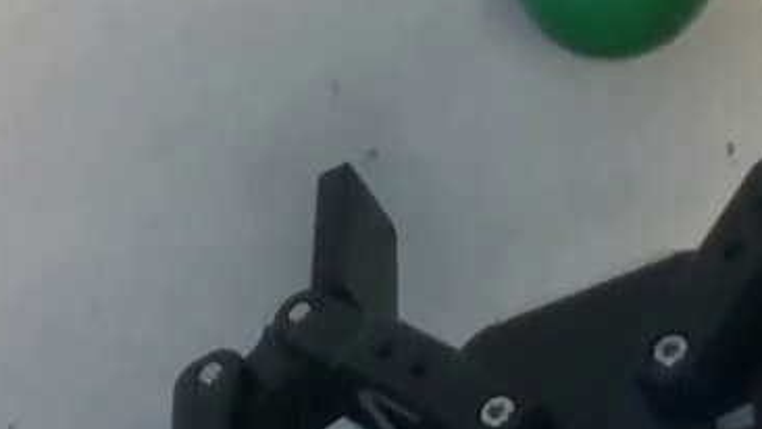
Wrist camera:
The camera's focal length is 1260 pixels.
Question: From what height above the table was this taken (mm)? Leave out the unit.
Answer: 274

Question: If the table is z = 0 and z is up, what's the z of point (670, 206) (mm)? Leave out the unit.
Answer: 0

